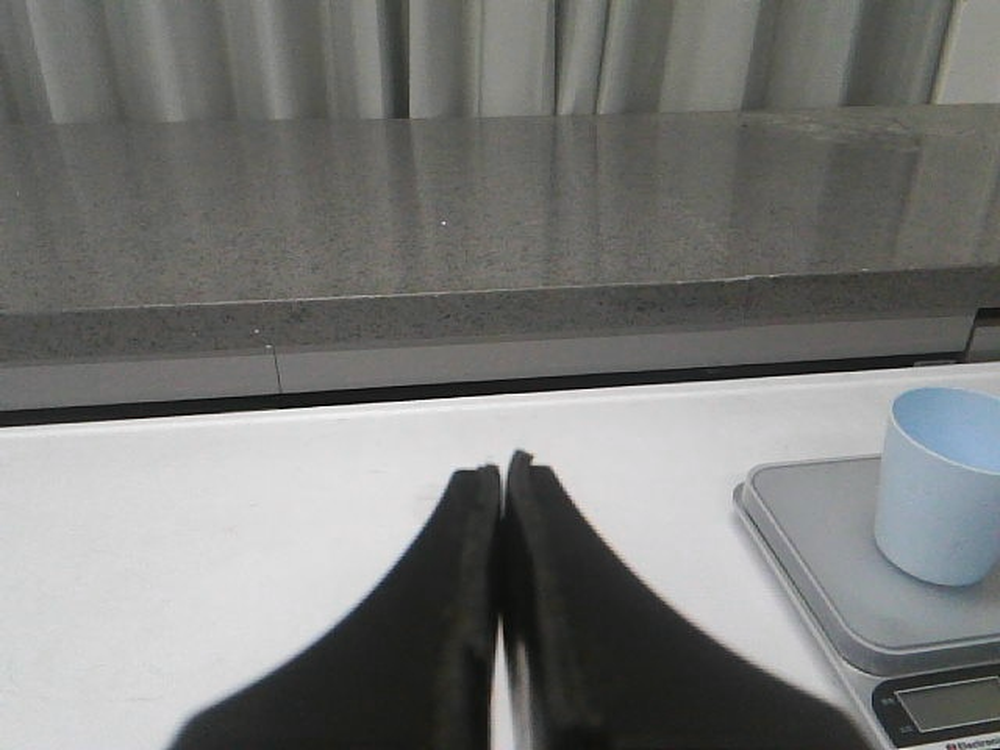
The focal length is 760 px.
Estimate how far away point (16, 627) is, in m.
0.421
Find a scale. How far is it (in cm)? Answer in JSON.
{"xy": [911, 644], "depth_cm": 36.9}
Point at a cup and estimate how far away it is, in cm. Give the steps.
Location: (939, 475)
Endpoints: (937, 388), (937, 583)
Apparent span = 583 - 388 = 195 px
True span ~ 10.0 cm
Depth = focal length * true span / apparent span = 760 * 10.0 / 195 = 39.0 cm
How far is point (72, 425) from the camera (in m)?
0.590
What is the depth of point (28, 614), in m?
0.429
